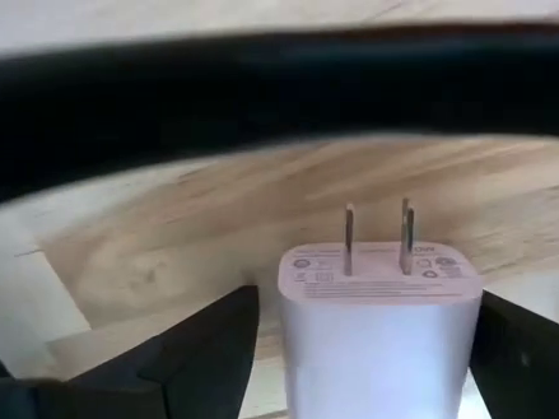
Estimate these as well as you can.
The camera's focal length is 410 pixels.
Prompt: Tell the distance of the fingers tips to the white plug-in charger at [378, 341]. Answer in millimeters.
Response: 26mm

